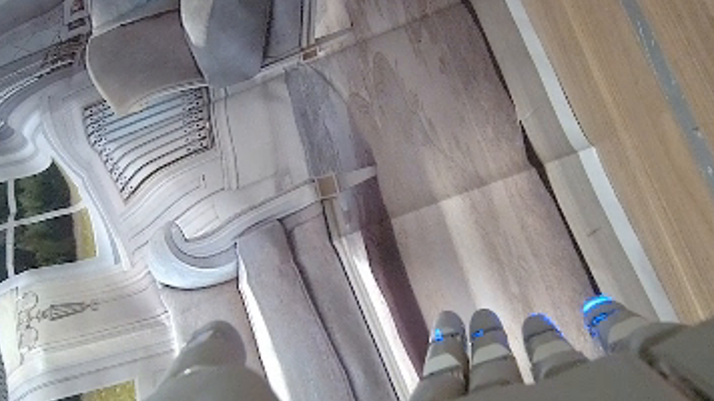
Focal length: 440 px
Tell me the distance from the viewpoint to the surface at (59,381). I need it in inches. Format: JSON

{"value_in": 23.9}

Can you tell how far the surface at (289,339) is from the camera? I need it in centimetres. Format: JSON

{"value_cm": 51.9}

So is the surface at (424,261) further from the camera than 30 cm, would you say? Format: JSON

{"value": true}

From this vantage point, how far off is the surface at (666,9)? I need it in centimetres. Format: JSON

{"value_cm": 28.7}

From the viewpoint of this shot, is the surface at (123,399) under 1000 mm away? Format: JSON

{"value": true}

